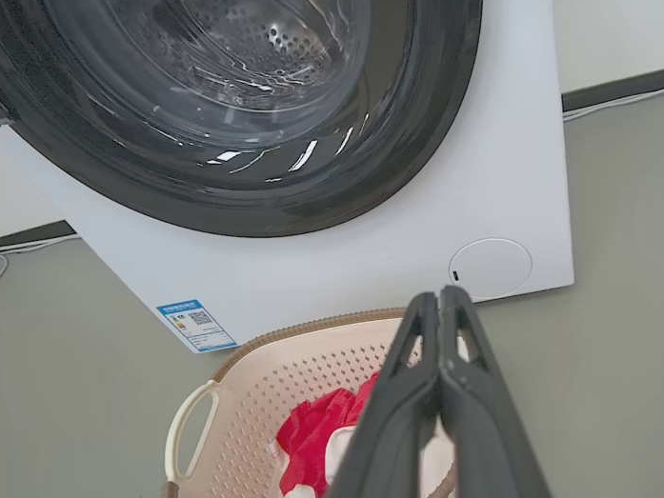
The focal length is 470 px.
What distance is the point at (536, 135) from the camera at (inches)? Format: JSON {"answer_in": 20.4}
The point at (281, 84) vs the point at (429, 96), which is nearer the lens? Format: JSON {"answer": "point at (429, 96)"}
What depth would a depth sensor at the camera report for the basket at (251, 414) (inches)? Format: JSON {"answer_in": 24.7}
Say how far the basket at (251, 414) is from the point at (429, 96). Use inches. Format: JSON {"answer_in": 17.6}
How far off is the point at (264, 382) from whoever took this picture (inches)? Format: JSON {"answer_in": 25.1}
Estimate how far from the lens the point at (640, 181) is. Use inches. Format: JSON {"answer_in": 30.1}
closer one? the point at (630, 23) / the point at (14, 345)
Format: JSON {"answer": "point at (630, 23)"}
